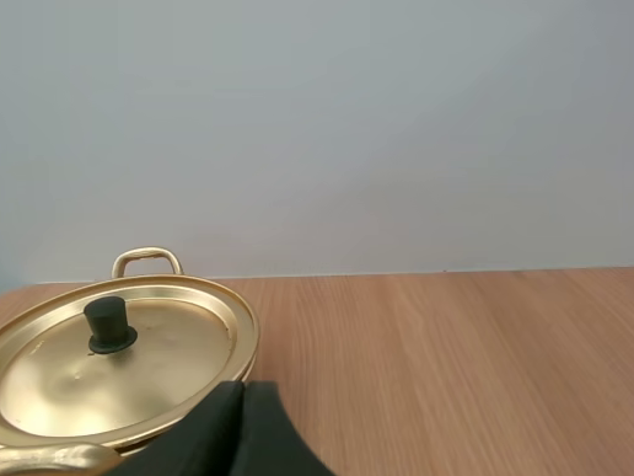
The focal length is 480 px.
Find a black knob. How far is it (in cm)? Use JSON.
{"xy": [108, 324], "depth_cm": 25.8}
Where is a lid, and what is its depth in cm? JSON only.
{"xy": [155, 369], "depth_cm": 25.3}
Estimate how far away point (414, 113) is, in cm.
42.1
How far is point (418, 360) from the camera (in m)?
0.368
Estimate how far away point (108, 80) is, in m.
0.413
